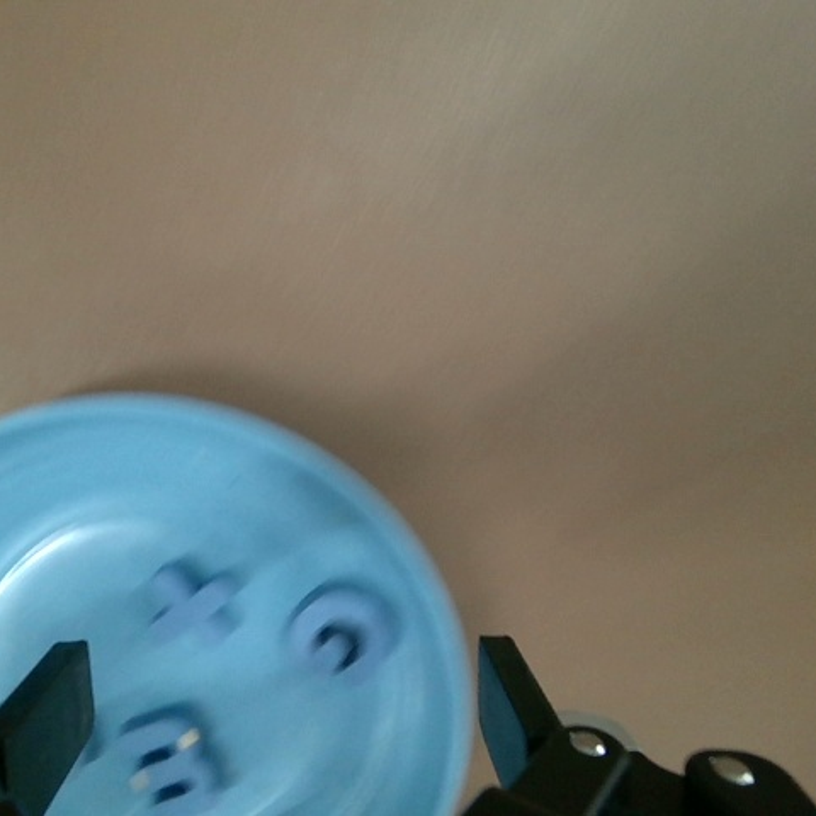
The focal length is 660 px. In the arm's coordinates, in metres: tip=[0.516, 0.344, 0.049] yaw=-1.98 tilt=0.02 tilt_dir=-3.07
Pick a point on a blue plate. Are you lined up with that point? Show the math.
Blue plate: at (266, 619)
Spot straight below the gripper: (291, 580)
Offset right in the picture ≈ -0.009 m
Offset up in the picture ≈ -0.013 m
Picture right, in the arm's axes = (cos(yaw), sin(yaw)) = (cos(-1.98), sin(-1.98)) = (-0.398, -0.917)
Picture up, in the arm's axes = (-sin(yaw), cos(yaw)) = (0.917, -0.398)
Move = offset right × picture right + offset up × picture up = -0.009 × (-0.398, -0.917) + (-0.013) × (0.917, -0.398) = (-0.008, 0.013) m
Goal = tip + move = (0.516, 0.344) + (-0.008, 0.013) = (0.508, 0.357) m
Distance to move = √((-0.008)² + 0.013²) = 0.015 m
Lined up (within 0.02 m)? 0.015 < 0.02, so yes
